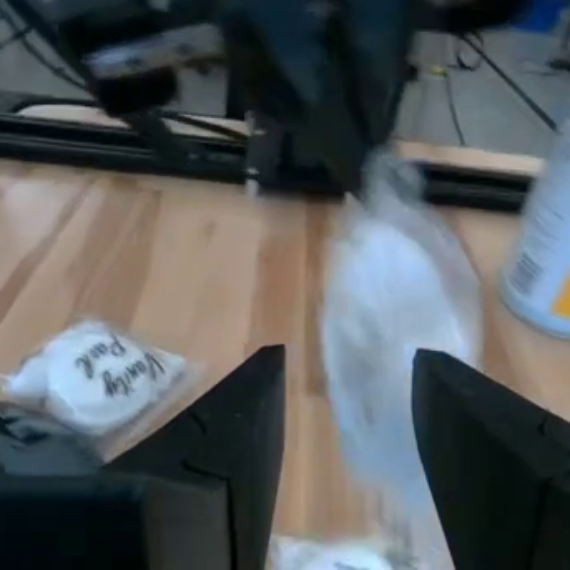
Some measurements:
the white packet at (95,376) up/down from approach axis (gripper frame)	4.5 inches down
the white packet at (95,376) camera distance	12.7 inches
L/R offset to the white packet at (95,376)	5.1 inches left
